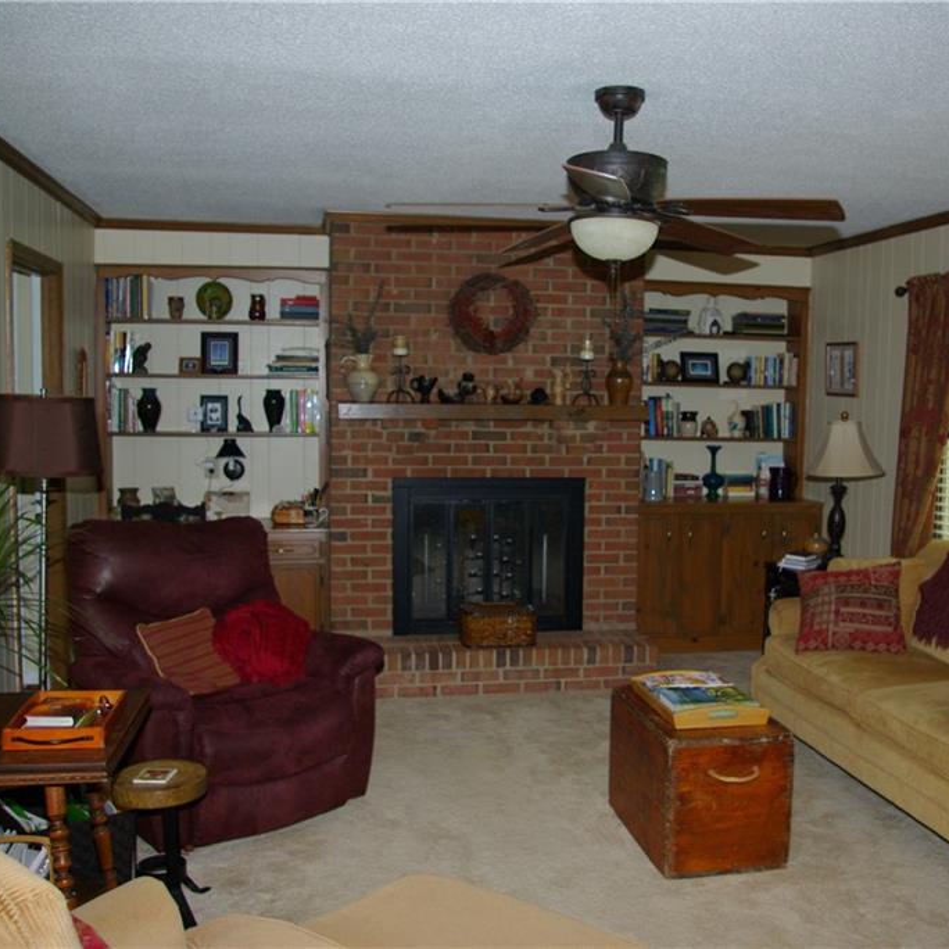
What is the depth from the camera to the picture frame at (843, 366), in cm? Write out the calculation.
Edges: (842, 341), (841, 397)
Physical size across the line of sight ≈ 32.6 cm
Size in pixels = √((842 - 841)² + (397 - 341)²) = 56 px
Focal length ≈ 1070 px
Depth = focal length × physical size / size in pixels = 1070 × 32.6 / 56 = 622.9 cm
